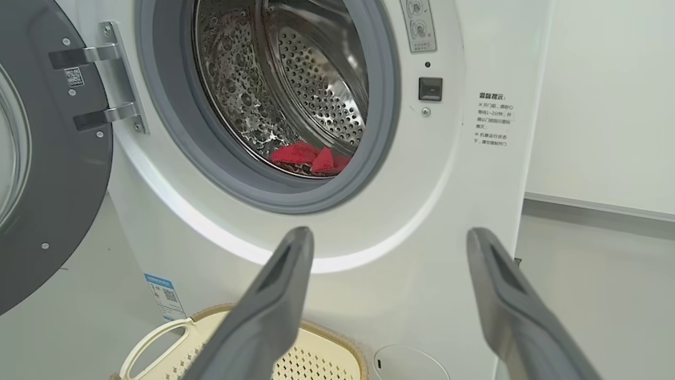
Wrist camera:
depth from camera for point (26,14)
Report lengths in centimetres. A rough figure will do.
42 cm
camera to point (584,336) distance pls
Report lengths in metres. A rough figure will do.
0.61 m
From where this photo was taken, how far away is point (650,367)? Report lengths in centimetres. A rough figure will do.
54 cm
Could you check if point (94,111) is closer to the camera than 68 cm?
Yep
